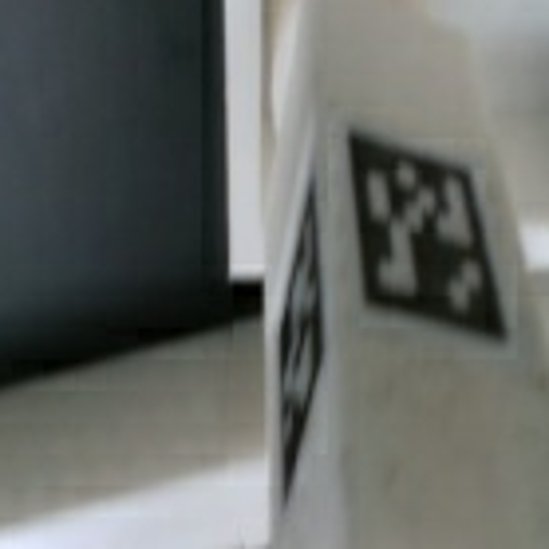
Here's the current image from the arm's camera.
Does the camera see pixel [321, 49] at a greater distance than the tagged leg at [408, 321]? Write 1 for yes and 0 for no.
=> 1
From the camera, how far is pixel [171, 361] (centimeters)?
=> 18 cm
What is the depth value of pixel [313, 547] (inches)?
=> 3 in
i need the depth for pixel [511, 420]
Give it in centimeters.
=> 7 cm
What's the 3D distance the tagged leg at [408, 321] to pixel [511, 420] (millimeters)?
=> 14 mm
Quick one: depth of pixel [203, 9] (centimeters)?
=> 15 cm
